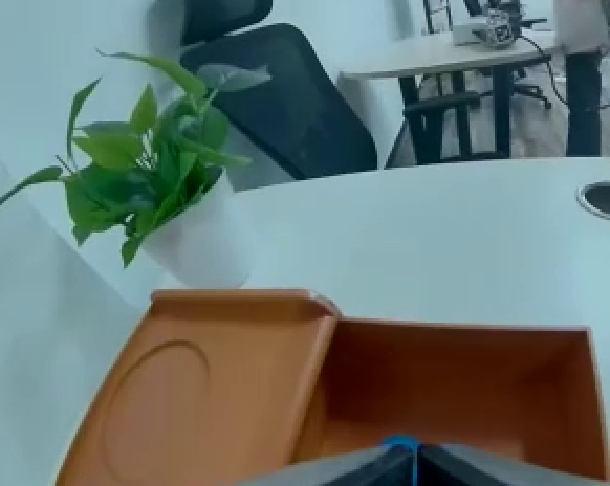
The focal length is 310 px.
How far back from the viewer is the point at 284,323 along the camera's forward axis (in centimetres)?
16.4

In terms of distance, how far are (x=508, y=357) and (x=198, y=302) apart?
0.178 m

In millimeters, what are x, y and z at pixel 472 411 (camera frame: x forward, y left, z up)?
(133, -84, -89)

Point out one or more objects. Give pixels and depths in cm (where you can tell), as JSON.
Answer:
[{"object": "black office chair", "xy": [260, 82]}, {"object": "potted plant", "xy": [135, 166], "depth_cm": 29.1}]

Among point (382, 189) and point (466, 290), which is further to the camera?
point (382, 189)

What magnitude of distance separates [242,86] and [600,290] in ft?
1.076

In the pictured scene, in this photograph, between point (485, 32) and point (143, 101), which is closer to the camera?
point (143, 101)

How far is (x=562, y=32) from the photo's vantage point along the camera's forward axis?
73.0cm

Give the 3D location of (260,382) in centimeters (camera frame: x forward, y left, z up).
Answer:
(14.5, 2.3, -6.4)

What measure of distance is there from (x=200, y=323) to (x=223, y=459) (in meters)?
0.084

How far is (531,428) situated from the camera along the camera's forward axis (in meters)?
0.110

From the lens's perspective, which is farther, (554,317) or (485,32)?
(485,32)

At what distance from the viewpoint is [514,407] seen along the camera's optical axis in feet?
0.403

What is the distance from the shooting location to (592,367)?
0.083 meters

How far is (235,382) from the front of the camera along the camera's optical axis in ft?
0.495

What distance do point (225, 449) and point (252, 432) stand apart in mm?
16

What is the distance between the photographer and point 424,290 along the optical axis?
22.3 centimetres

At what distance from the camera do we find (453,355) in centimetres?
13.5
